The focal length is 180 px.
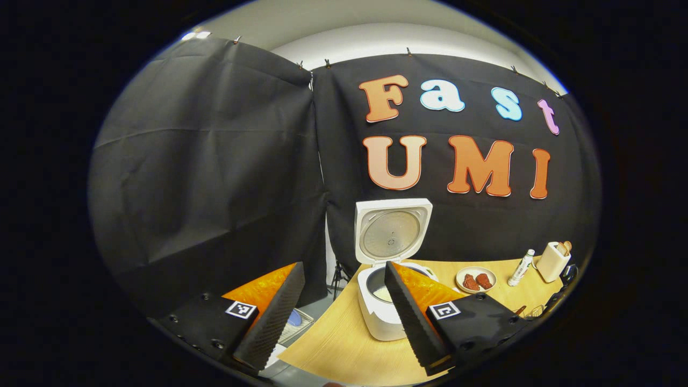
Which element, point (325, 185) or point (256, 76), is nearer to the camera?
point (256, 76)

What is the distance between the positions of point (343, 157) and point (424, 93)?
1.968 ft

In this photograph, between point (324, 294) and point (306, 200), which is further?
point (324, 294)

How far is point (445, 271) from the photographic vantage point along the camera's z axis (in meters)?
0.606

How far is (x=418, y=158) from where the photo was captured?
734mm

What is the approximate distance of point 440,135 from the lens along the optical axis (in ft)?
2.189

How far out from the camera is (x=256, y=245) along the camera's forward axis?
21.59 inches

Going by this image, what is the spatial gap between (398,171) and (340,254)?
705 mm

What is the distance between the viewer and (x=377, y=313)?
1.022ft

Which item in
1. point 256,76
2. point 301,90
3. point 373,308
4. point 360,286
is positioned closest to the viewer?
point 373,308

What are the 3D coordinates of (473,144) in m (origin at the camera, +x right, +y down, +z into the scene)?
(0.587, -0.259, 0.596)

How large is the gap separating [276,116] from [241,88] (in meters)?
0.237

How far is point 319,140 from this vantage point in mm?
953

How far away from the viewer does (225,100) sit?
41.6 cm

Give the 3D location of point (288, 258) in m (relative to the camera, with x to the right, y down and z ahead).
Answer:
(-0.261, 0.334, 0.705)

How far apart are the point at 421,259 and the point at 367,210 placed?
25.23 inches

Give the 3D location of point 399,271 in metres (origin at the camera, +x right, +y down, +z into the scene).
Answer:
(0.044, 0.071, 0.122)

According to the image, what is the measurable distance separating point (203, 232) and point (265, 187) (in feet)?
1.026

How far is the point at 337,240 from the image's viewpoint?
103.7 centimetres

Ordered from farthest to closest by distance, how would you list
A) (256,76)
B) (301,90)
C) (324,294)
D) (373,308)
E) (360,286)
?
1. (324,294)
2. (301,90)
3. (256,76)
4. (360,286)
5. (373,308)

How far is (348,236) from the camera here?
1007 mm

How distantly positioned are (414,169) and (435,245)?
0.453 m

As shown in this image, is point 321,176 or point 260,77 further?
point 321,176
